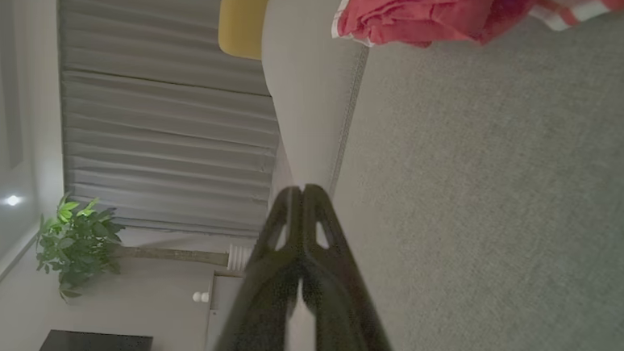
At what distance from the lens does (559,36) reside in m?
0.16

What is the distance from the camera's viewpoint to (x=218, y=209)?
417.9 centimetres

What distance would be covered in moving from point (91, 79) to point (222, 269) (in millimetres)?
2095

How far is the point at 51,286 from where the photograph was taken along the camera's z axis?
3151 millimetres

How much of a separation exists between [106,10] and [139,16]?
0.897 ft

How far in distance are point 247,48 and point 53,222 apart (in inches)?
86.91

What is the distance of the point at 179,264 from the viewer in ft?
11.93

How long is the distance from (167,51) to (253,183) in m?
1.52

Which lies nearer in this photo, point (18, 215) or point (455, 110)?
point (455, 110)

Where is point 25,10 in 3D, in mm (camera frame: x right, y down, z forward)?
(-2401, -1379, 3162)

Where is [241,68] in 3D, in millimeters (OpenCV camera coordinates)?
(-660, -1003, 3669)

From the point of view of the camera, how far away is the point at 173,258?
3.61 metres

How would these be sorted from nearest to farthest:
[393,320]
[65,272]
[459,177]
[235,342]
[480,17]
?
1. [235,342]
2. [480,17]
3. [459,177]
4. [393,320]
5. [65,272]

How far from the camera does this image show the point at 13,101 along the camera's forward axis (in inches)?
128.09

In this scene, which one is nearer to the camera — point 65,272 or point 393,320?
point 393,320

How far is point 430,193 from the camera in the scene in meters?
0.23

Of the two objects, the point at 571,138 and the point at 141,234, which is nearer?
the point at 571,138

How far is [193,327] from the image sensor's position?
3083mm

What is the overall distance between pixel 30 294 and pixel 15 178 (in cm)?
107.7

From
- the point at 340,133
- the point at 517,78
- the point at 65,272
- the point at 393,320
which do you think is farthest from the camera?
the point at 65,272

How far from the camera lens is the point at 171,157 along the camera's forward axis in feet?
12.85

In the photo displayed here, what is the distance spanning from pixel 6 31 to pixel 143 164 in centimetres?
156.6

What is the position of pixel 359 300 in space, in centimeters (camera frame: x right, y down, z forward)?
(0.8, 2.2, 6.9)
